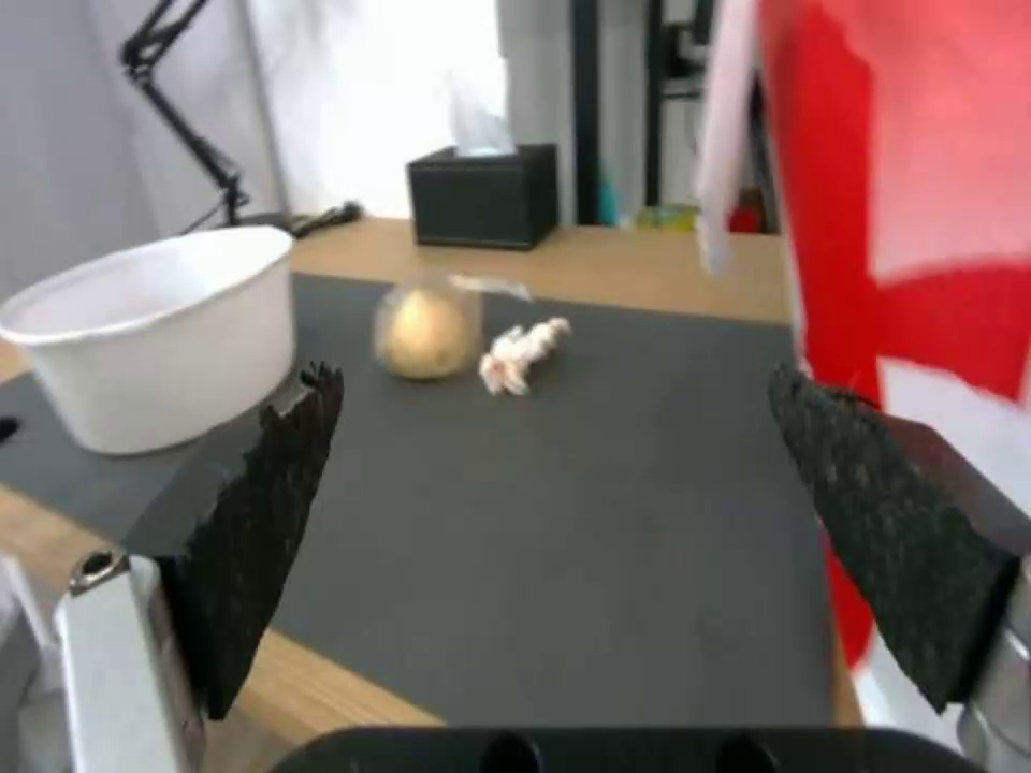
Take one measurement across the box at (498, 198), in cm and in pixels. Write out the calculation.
Actual size ≈ 21.7 cm
Opposite edges: (412, 202), (557, 196)
Size in pixels = √((557 − 412)² + (202 − 196)²) = 145 px
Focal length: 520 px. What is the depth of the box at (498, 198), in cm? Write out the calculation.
Distance = focal length × actual size ÷ size in pixels = 520 × 21.7 ÷ 145 = 77.8 cm
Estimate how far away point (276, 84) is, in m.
1.01
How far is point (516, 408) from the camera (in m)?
0.42
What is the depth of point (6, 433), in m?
0.43
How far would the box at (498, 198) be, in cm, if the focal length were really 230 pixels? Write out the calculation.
Distance = focal length × actual size ÷ size in pixels = 230 × 21.7 ÷ 145 = 34.4 cm
